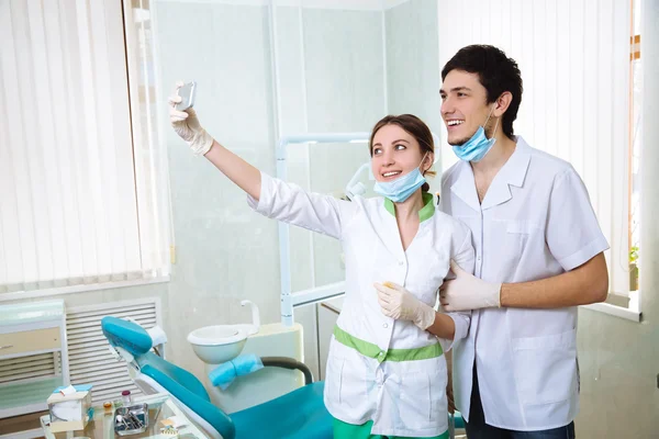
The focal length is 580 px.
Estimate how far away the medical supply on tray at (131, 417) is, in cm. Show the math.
Edges: (113, 419), (148, 419)
True size ≈ 9.7 cm
Apparent size = 148 - 113 = 35 px
Distance = focal length * true size / apparent size = 580 * 9.7 / 35 = 160.7 cm
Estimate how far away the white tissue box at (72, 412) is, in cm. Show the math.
Edges: (70, 385), (69, 431)
True size ≈ 12.9 cm
Apparent size = sqrt((70 - 69)^2 + (431 - 385)^2) = 46 px
Distance = focal length * true size / apparent size = 580 * 12.9 / 46 = 162.7 cm
